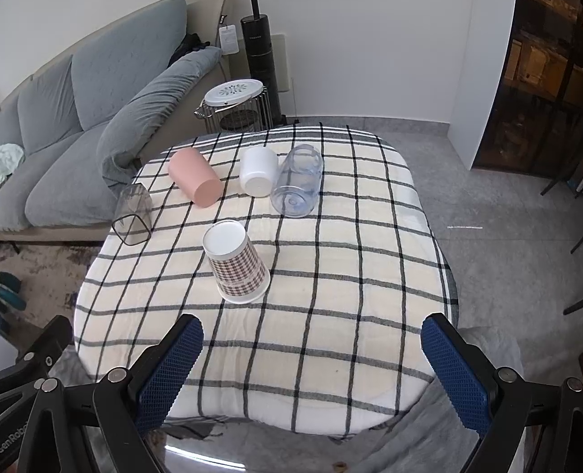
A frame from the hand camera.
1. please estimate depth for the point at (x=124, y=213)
~15.5 inches.
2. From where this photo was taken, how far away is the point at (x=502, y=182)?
~44.5 inches.
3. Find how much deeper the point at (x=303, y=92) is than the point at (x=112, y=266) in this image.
~36.5 inches.
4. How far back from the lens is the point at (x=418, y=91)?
~48.7 inches.
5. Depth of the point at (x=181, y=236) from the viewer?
~17.2 inches.
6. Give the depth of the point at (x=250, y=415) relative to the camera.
~10.1 inches.
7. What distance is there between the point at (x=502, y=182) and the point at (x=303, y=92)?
~46.5 inches.
